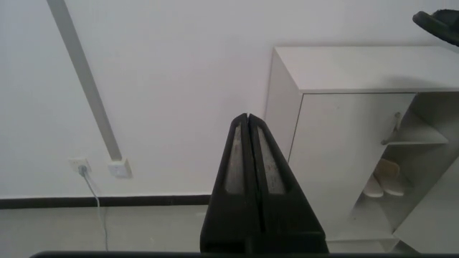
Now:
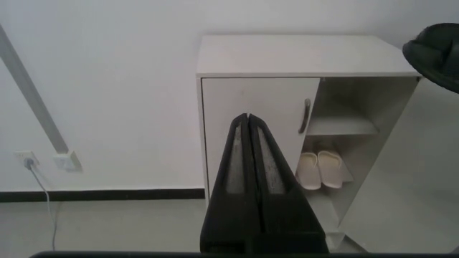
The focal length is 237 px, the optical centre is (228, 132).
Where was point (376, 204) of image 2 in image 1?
[443, 213]
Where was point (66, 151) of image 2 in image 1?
[120, 159]
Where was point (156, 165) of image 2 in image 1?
[206, 172]
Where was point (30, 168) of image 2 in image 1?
[84, 174]
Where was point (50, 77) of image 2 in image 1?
[117, 87]
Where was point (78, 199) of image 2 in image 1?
[125, 205]
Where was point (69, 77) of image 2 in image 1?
[135, 88]
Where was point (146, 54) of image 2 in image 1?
[214, 65]
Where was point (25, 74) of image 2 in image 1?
[94, 86]
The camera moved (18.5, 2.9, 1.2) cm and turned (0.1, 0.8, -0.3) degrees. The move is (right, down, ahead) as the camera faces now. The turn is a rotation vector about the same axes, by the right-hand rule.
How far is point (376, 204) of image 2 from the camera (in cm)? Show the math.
In image 1: (443, 213)
Lens distortion: small
With the camera's turn undone = (443, 213) rotated by (-0.1, -0.8, 0.3) degrees = (437, 214)
Shift in x = 437 - 376 = 61 px
Pixels from centre = 437 - 228 = 209 px
Depth = (focal length * move right - pixels from centre * move ahead) / shift = (237 * 18.5 - 209 * 1.2) / 61 = (4384.5 - 250.8) / 61 = 4133.7 / 61 = 67.8 cm
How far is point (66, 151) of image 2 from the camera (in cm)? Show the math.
In image 1: (120, 159)
Lens distortion: small
With the camera's turn undone = (120, 159) rotated by (-0.1, -0.8, 0.3) degrees = (116, 159)
Shift in x = 116 - 66 = 50 px
Pixels from centre = 116 - 228 = -112 px
Depth = (focal length * move right - pixels from centre * move ahead) / shift = (237 * 18.5 - (-112) * 1.2) / 50 = (4384.5 - (-134.4)) / 50 = 4518.9 / 50 = 90.4 cm
